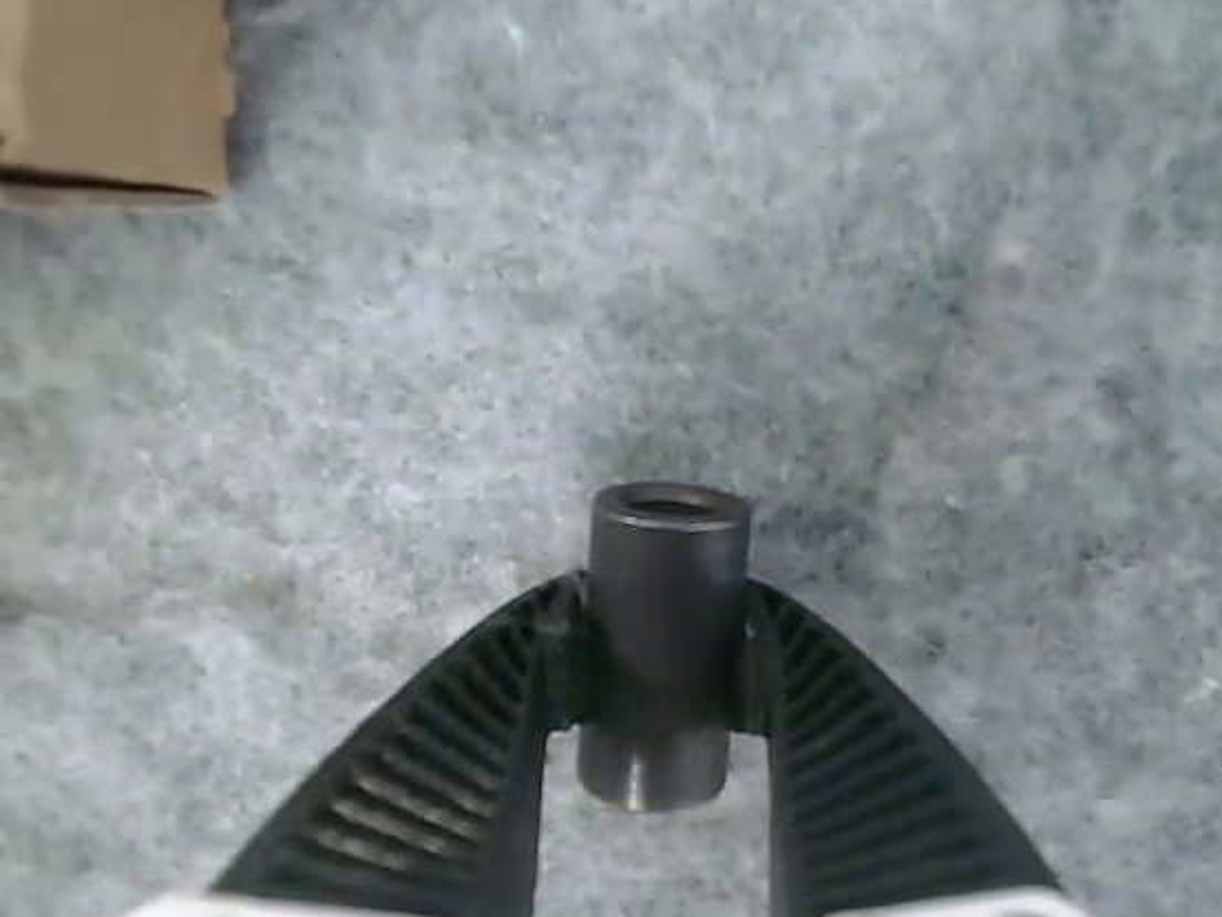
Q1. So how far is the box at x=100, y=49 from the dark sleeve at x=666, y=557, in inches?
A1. 3.1

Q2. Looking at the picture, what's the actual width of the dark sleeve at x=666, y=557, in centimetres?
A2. 1.6

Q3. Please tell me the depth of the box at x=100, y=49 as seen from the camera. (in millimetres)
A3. 102

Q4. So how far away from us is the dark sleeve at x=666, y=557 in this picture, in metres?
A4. 0.111

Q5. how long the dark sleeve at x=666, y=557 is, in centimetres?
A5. 3.8

